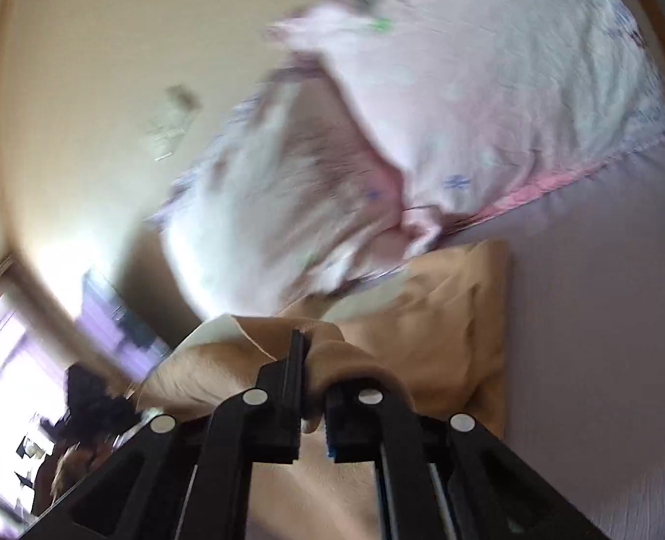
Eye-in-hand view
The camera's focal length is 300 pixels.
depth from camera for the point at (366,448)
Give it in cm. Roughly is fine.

7 cm

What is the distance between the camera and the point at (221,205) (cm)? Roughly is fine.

46 cm

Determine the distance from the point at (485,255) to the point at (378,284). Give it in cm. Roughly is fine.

18 cm

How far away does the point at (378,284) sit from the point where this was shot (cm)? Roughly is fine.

41 cm

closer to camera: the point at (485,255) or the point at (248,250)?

the point at (485,255)

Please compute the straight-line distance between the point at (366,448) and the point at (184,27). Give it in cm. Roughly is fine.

70 cm

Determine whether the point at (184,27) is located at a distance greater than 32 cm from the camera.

yes

